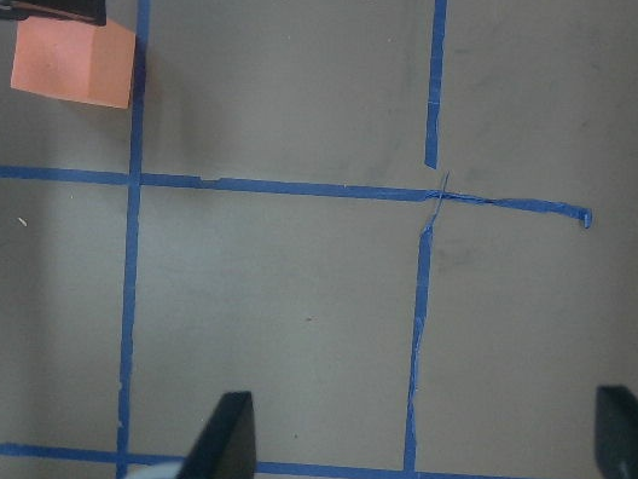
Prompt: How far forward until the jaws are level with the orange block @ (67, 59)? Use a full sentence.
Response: The approach-axis offset between the TCP and the orange block @ (67, 59) is 0.249 m.

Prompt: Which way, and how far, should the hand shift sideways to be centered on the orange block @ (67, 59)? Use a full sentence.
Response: The lateral move that lines the hand up with the orange block @ (67, 59) is 0.236 m left.

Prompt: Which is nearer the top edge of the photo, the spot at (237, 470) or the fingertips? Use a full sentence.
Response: The fingertips are closer to the top edge than the spot at (237, 470).

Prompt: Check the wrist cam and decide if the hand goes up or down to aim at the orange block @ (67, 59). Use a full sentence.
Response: In the camera picture, the vertical way to aim at the orange block @ (67, 59) is up.

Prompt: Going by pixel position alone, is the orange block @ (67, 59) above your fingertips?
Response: Yes.

